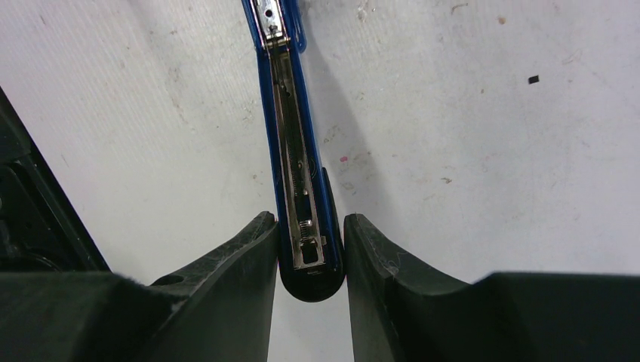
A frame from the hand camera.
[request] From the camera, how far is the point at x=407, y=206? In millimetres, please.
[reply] 240
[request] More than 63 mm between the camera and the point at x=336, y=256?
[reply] Yes.
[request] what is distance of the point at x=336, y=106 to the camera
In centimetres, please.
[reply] 22.3
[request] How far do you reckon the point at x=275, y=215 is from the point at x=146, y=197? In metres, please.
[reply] 0.101
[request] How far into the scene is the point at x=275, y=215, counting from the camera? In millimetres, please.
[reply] 250
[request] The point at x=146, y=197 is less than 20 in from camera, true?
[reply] Yes.
